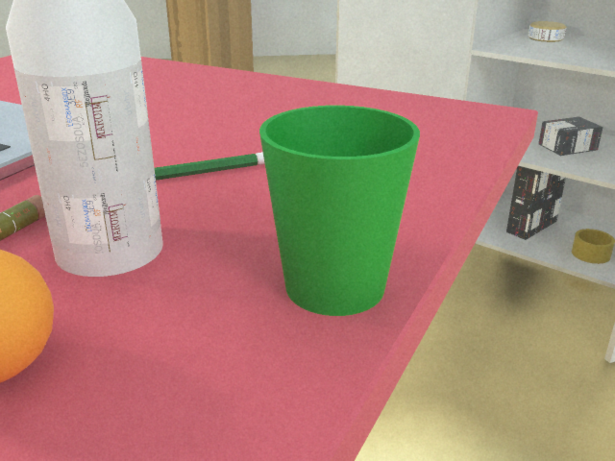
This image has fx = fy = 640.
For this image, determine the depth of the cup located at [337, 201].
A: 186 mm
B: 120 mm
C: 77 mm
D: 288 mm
D
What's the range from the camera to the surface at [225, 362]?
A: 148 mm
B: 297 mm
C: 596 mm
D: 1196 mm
B
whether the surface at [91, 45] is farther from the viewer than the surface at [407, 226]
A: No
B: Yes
A
